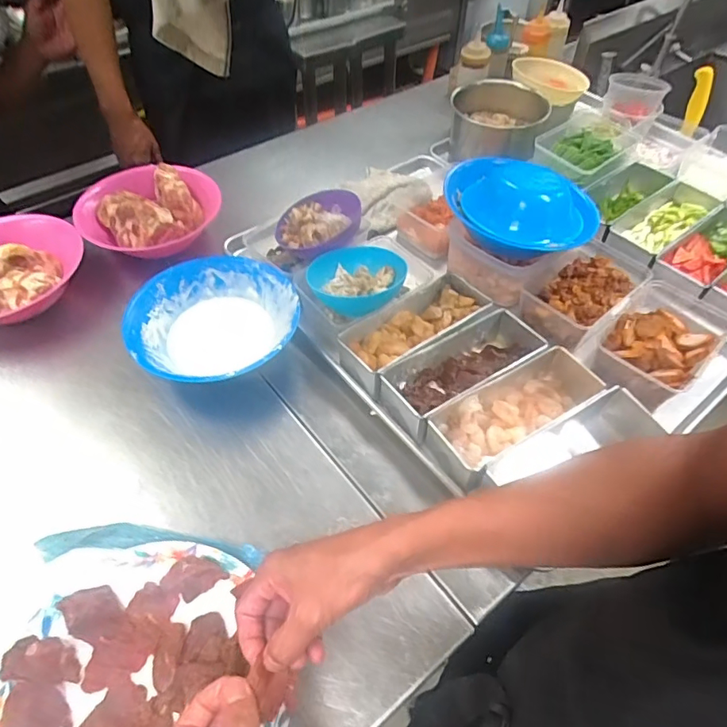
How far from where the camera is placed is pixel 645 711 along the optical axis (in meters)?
0.191

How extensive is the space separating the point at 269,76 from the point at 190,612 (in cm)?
109.5

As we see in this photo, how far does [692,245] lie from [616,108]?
387mm

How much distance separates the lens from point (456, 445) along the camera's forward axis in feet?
1.916

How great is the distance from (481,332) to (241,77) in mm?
825

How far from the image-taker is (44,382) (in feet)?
2.172

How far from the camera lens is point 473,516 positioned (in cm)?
38.0

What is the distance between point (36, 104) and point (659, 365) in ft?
5.379

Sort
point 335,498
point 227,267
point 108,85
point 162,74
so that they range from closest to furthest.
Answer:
point 335,498 < point 227,267 < point 108,85 < point 162,74

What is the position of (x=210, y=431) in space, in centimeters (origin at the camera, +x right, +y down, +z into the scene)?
(-18.8, 8.3, 62.9)

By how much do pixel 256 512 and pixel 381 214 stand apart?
1.746ft

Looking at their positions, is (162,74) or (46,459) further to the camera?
(162,74)

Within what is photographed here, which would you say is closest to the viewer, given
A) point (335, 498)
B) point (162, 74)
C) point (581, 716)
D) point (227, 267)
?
point (581, 716)

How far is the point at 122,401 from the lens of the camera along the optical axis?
2.143 ft

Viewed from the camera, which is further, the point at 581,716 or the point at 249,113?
the point at 249,113

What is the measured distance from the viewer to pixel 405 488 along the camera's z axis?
1.931 ft

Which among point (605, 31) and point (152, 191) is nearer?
point (152, 191)

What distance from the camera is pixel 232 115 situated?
3.824 ft

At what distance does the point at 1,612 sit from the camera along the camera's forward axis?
496 millimetres

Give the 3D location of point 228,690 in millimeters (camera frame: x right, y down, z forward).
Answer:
(-97, 237, 370)

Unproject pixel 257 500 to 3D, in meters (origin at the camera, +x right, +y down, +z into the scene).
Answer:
(-0.118, 0.153, 0.572)

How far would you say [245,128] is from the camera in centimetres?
120.4

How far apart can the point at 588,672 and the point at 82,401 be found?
62.2 cm
